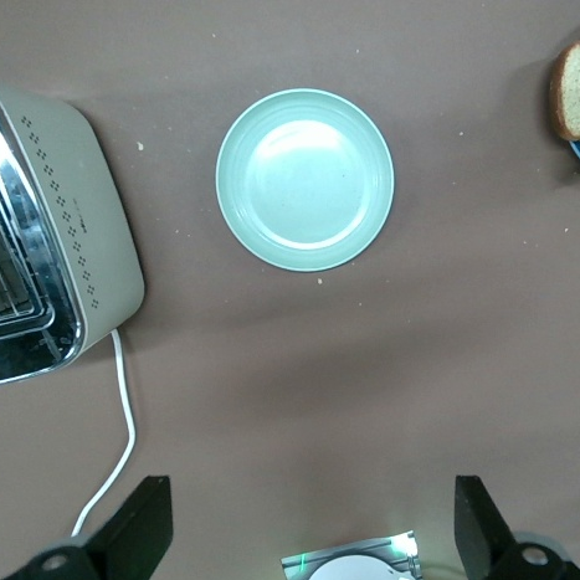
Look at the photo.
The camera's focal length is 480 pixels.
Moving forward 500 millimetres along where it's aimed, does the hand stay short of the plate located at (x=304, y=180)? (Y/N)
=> N.
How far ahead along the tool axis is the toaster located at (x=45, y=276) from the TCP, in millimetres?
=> Roughly 231 millimetres.
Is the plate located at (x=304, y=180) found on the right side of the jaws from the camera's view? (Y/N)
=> N.
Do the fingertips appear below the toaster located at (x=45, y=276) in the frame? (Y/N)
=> Y.
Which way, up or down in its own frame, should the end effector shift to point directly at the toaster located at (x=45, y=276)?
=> Up.
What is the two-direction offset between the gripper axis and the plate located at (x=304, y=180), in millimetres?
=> Left 37 millimetres; up 168 millimetres.
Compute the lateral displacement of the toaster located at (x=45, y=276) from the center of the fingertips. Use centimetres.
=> Left 23.5 centimetres.
